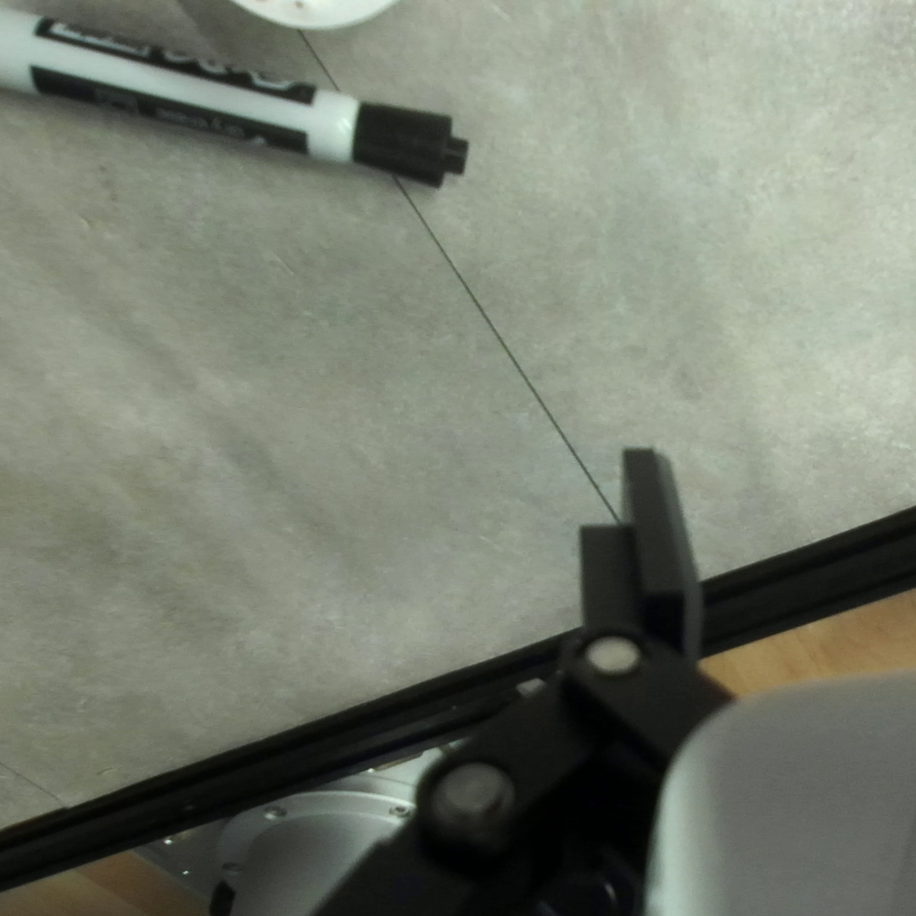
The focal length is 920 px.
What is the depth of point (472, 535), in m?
0.311
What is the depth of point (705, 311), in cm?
26.6
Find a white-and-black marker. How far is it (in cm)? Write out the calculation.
Pixel: (195, 95)
Edges: (195, 129), (211, 64)
Size in the image = sqrt((211 - 195)^2 + (129 - 64)^2) = 67 px
Actual size: about 1.5 cm
Distance = focal length * actual size / size in the image = 920 * 1.5 / 67 = 20.6 cm
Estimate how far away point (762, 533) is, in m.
0.317
